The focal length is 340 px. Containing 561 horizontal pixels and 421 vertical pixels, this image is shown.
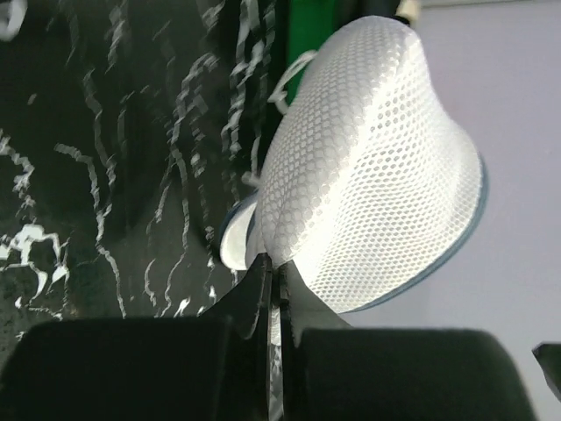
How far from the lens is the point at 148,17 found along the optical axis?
21.5cm

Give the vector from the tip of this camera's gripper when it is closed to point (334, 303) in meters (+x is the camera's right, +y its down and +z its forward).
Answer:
(0.030, 0.028, 0.031)

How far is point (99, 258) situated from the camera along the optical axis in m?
0.220

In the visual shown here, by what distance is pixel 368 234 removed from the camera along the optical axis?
0.172 metres

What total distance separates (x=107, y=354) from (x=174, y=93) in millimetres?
246

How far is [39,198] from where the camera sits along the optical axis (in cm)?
18.0

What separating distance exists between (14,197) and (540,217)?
2.470ft

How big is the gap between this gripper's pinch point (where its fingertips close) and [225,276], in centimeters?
22.3

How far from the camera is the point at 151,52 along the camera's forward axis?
22.2cm

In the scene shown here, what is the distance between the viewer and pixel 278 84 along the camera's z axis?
1.210 feet

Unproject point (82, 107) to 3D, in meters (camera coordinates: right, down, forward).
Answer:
(-0.112, -0.060, 0.190)

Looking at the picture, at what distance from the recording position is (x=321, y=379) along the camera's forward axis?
0.101ft

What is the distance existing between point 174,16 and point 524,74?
0.610 meters

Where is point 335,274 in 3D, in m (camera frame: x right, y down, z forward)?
(0.027, 0.031, 0.176)

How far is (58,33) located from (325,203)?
0.531 ft

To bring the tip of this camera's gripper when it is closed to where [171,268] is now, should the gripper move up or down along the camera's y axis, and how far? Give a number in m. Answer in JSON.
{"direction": "down", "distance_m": 0.027}

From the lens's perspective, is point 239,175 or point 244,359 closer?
point 244,359

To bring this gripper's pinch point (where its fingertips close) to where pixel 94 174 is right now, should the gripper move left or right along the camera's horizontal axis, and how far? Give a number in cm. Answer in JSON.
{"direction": "left", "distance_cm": 11.2}

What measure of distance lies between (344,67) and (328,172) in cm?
5.1

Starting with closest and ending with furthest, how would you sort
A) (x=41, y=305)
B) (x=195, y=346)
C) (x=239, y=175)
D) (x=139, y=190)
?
(x=195, y=346) → (x=41, y=305) → (x=139, y=190) → (x=239, y=175)

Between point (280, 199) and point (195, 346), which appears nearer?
point (195, 346)

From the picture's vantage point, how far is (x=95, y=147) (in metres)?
0.202

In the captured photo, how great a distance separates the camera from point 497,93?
1.980 ft

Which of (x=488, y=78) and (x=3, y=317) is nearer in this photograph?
(x=3, y=317)

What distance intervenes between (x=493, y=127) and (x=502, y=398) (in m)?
0.715

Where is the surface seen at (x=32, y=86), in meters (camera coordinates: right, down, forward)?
(-0.123, -0.063, 0.167)

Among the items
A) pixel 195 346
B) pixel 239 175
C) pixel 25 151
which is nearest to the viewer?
pixel 195 346
